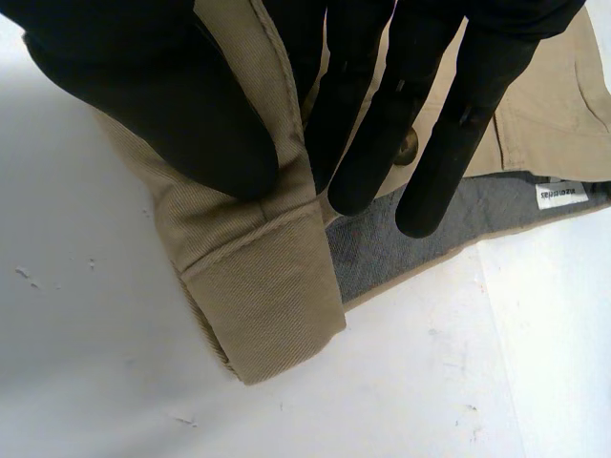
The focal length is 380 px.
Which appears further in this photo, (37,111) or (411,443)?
(411,443)

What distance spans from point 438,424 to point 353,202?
11.4cm

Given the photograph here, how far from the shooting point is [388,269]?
0.171 metres

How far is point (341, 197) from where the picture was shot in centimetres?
13.6

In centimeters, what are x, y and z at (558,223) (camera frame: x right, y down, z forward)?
(18.0, -0.1, 26.2)

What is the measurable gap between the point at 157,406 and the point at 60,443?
0.081 feet

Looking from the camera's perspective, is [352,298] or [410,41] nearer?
[410,41]

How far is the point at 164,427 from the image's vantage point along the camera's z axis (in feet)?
0.370

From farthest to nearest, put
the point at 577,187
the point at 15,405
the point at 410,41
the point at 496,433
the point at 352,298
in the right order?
1. the point at 577,187
2. the point at 496,433
3. the point at 352,298
4. the point at 410,41
5. the point at 15,405

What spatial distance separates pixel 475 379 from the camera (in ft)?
0.622

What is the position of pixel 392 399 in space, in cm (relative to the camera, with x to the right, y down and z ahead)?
(3.9, 7.4, 16.0)

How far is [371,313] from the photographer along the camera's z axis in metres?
0.163

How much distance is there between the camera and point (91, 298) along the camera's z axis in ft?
0.359

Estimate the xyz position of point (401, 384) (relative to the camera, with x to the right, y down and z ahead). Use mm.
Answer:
(43, 69, 164)

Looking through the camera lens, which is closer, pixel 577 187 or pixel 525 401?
pixel 525 401

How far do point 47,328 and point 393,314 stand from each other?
13.0cm

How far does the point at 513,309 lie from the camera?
0.216 m

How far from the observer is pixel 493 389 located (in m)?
0.195

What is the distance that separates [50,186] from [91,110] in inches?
1.08

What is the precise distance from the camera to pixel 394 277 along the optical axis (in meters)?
0.172

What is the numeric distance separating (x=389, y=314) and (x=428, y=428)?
0.179 feet

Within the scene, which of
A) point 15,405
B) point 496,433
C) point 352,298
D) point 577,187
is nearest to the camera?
point 15,405
